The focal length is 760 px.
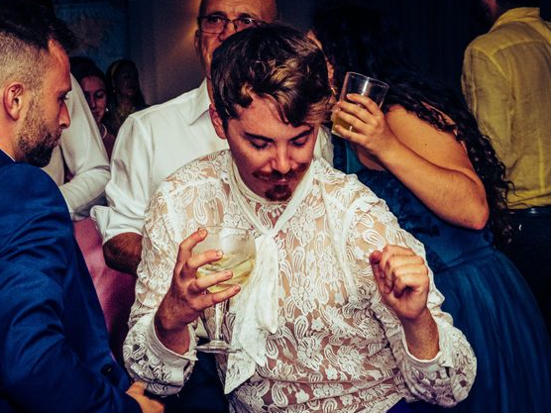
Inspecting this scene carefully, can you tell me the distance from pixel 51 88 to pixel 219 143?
981mm

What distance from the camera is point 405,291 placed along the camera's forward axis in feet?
4.77

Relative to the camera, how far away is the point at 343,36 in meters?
2.36

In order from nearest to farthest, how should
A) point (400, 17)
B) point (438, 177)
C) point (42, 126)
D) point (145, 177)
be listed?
1. point (42, 126)
2. point (438, 177)
3. point (145, 177)
4. point (400, 17)

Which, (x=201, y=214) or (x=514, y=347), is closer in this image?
(x=201, y=214)

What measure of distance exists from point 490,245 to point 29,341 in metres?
1.44

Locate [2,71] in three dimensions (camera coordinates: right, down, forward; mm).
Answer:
(-585, -289, 1617)

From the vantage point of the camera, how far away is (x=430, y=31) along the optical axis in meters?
7.84

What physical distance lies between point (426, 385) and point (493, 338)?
667 mm

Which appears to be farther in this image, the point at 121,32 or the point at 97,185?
the point at 121,32

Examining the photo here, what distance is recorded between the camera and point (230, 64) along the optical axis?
5.54 ft

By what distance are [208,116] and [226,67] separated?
933 millimetres

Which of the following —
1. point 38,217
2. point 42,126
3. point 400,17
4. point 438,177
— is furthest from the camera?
point 400,17

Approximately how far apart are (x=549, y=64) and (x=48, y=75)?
2.06 meters

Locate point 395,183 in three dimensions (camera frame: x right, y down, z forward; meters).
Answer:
(0.34, -0.06, 2.15)

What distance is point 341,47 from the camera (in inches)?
92.5

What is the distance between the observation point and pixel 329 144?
244 centimetres

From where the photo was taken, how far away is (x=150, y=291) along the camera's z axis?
5.63 feet

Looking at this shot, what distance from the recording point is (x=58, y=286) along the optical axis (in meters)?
1.38

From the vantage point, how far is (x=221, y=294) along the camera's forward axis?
1415 mm

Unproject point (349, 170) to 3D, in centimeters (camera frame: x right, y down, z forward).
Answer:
(22, -11, 227)

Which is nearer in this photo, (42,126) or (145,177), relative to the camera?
(42,126)

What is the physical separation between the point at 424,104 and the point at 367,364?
827 mm
